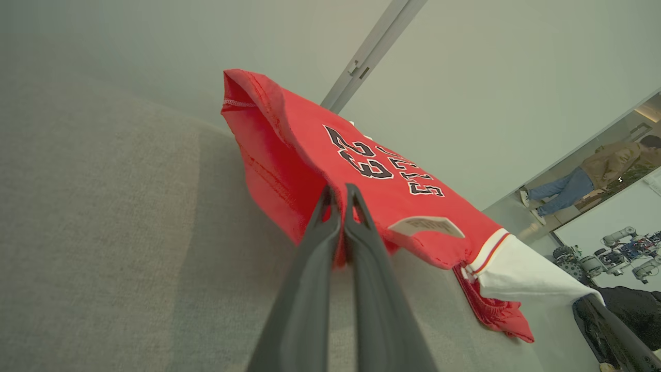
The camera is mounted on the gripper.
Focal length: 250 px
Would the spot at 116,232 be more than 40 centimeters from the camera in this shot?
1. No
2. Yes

1

